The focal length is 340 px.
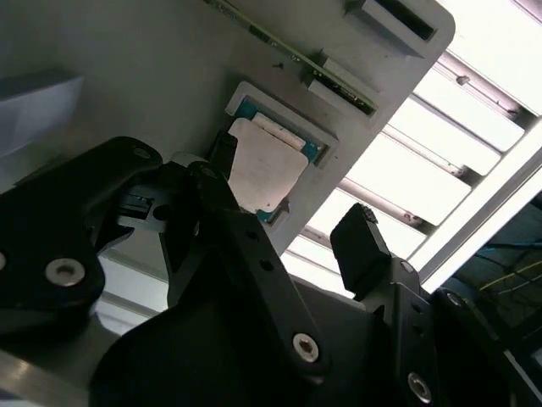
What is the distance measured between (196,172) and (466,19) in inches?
5.86

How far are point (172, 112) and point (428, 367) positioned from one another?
15.4 cm

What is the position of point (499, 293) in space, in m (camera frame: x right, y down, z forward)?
(0.897, 0.362, 1.296)

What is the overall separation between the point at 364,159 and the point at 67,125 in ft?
0.530

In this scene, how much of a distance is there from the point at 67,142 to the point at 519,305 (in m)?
1.665

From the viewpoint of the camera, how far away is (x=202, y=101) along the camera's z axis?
0.170m

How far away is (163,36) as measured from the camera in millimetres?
156

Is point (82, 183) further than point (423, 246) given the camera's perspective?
No

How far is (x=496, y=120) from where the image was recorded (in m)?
0.182

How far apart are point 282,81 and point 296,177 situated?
0.157 feet

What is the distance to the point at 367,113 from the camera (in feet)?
0.491

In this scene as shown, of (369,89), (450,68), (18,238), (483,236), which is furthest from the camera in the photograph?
(483,236)

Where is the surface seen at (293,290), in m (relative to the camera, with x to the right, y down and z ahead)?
(0.005, 0.021, 0.078)

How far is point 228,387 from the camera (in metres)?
0.060

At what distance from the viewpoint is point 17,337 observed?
2.12 inches

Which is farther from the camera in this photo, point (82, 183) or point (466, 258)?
point (466, 258)

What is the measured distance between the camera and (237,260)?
0.081m

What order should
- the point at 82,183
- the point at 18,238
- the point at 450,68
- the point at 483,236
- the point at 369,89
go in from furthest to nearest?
the point at 483,236
the point at 450,68
the point at 369,89
the point at 82,183
the point at 18,238

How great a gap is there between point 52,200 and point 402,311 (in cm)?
9.1

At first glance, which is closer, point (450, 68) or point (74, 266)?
point (74, 266)

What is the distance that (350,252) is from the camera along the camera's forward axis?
0.142m

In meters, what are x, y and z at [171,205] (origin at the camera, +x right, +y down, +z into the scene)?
(-0.032, 0.001, 0.108)

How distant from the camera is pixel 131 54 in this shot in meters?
0.160
